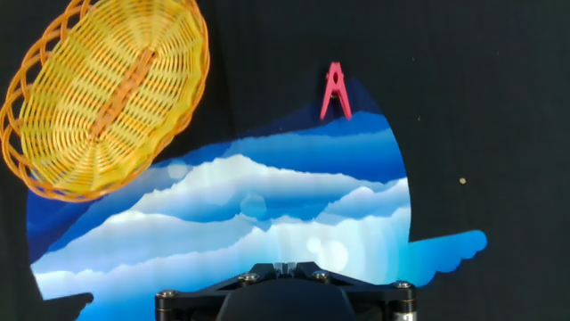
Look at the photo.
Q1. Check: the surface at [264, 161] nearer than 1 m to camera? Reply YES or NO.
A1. YES

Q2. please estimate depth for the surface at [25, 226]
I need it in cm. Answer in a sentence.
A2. The surface at [25, 226] lies at roughly 37.7 cm from the camera.

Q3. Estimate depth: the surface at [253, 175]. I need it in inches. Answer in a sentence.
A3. The distance from the camera to the surface at [253, 175] is 15.5 in.

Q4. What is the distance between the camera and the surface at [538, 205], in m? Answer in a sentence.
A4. The surface at [538, 205] appears at a camera distance of 0.403 m.

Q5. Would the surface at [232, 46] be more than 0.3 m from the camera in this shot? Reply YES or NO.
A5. YES

